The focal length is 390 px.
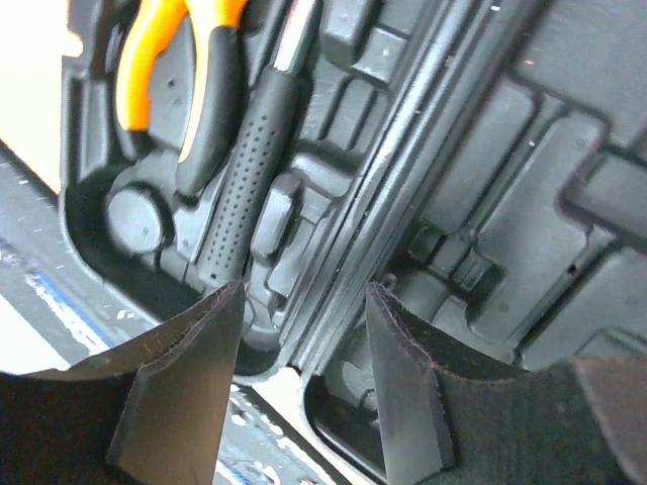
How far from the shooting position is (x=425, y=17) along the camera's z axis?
0.12m

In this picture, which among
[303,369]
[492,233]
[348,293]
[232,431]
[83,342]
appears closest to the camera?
[492,233]

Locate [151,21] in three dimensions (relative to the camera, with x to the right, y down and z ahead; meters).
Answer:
(-0.066, -0.085, 0.151)

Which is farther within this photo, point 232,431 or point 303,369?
point 232,431

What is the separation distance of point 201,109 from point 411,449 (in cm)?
14.0

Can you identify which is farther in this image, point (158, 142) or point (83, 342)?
point (83, 342)

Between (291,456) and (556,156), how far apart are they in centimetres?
21.9

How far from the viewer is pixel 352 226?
14.2cm

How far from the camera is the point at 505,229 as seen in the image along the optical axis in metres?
0.12

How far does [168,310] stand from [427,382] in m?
0.17

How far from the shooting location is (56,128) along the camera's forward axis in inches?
9.03

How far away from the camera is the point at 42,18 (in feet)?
0.68

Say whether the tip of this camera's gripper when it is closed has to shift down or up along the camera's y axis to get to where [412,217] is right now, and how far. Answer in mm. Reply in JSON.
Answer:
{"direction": "up", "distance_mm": 27}

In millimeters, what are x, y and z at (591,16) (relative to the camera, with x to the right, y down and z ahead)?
(71, -59, 102)

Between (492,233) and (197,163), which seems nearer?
(492,233)

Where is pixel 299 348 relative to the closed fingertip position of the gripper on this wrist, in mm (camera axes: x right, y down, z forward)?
(-3, 28, 22)

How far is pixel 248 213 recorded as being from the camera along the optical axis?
0.17m

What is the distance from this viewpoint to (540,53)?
0.11 metres

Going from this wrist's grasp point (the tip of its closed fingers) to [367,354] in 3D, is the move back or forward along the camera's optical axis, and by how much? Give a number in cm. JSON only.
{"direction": "forward", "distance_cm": 1.9}

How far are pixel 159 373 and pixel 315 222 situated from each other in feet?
0.31

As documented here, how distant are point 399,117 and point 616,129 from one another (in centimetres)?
6.0

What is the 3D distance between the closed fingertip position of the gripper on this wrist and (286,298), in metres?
0.03

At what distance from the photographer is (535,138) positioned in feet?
0.38

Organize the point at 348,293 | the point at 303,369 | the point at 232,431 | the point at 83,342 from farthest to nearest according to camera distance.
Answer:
the point at 83,342
the point at 232,431
the point at 303,369
the point at 348,293

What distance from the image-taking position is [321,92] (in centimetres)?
14.5

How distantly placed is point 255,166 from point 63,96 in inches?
3.81

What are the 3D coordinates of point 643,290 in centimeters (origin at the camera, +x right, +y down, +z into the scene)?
(9.7, 1.5, 11.7)
